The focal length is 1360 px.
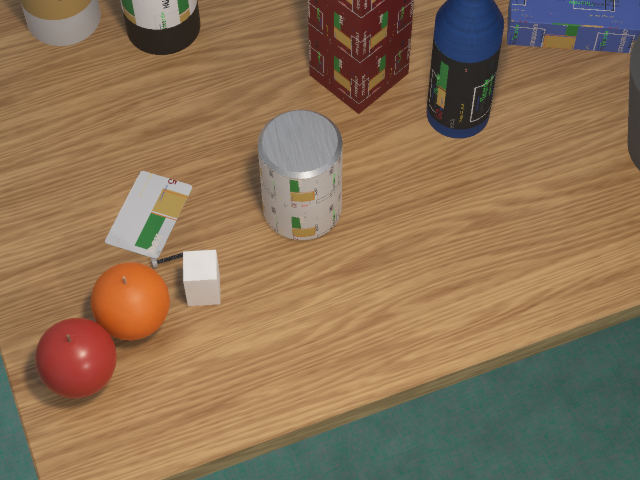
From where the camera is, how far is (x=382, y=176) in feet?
4.245

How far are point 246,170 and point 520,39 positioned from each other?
311 mm

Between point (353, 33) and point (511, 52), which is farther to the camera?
point (511, 52)

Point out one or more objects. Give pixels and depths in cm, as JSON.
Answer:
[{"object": "block", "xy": [201, 277], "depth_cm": 118.4}]

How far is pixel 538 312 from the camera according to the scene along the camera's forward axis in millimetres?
1216

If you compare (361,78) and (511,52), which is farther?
(511,52)

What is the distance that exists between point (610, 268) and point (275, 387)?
32.6cm

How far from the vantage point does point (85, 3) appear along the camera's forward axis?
4.427 feet

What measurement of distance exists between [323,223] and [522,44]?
11.94 inches

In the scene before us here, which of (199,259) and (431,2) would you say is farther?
(431,2)

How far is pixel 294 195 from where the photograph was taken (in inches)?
46.80

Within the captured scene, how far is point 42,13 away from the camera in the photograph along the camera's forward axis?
133.9 cm

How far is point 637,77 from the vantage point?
1.200 meters

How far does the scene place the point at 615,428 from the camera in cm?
202.9

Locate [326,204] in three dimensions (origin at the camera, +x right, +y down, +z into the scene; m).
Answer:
(0.006, -0.032, 1.215)

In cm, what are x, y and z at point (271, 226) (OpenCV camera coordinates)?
(-4.5, -1.3, 125.8)

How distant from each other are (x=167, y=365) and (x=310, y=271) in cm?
15.7

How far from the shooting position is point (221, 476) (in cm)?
199.5
